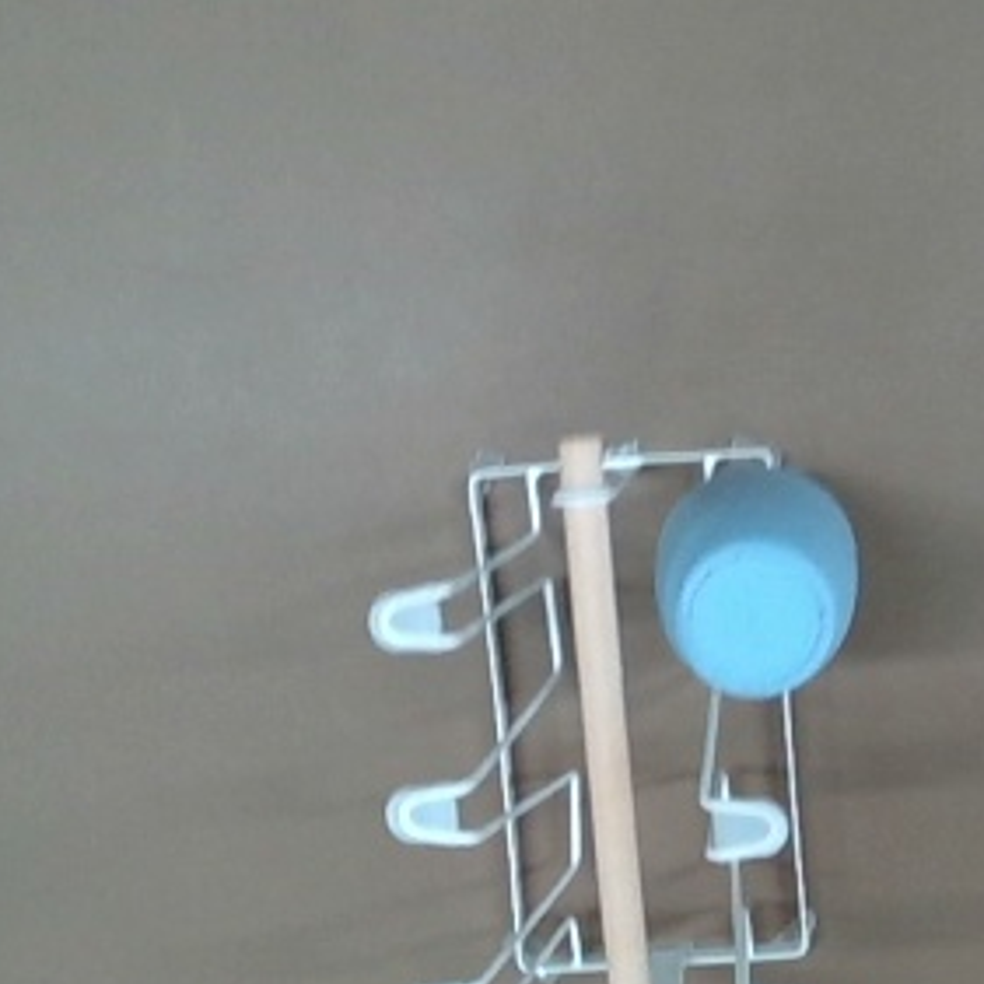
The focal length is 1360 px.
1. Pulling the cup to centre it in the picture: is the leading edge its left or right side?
left
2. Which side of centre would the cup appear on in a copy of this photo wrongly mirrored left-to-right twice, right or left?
right
